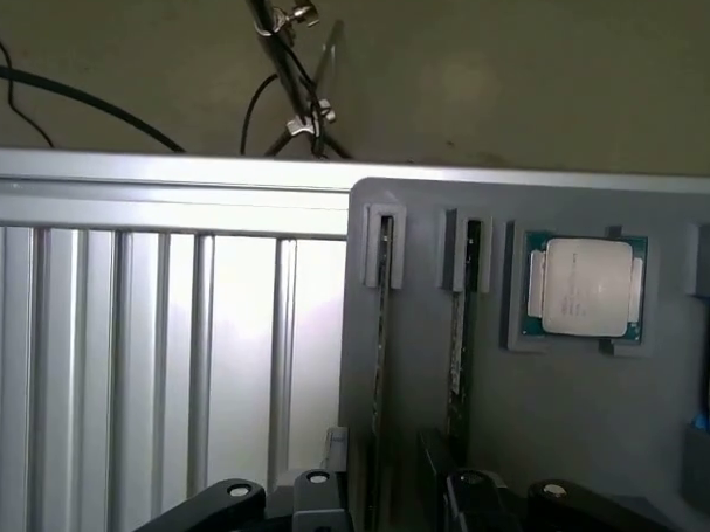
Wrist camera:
<question>Pixel [391, 16] or pixel [296, 290]: which one is farther away from the camera? Use a full sentence.</question>
<answer>Between pixel [391, 16] and pixel [296, 290], the object deeper in the scene is pixel [391, 16].</answer>
<question>depth from camera for pixel [563, 71]
Use a full sentence.</question>
<answer>Pixel [563, 71] sits 108.0 cm from the camera.</answer>
<question>What's the range from the camera to pixel [142, 342]? Use a full sentence.</question>
<answer>The camera is separated from pixel [142, 342] by 22.1 cm.</answer>
<question>What's the distance from my viewpoint to pixel [178, 388]? Use a full sentence.</question>
<answer>From the viewpoint of this photo, pixel [178, 388] is 22.2 cm away.</answer>
